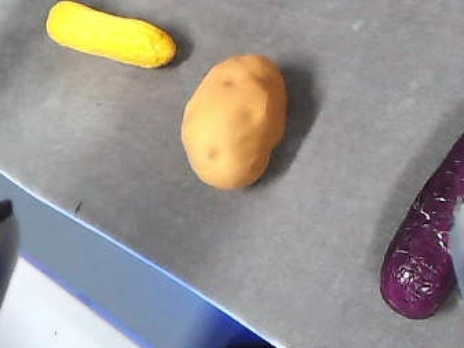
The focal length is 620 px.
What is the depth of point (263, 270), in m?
0.394
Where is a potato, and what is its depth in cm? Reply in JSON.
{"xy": [233, 121], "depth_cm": 38.5}
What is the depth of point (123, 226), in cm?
45.4
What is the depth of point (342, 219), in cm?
38.7
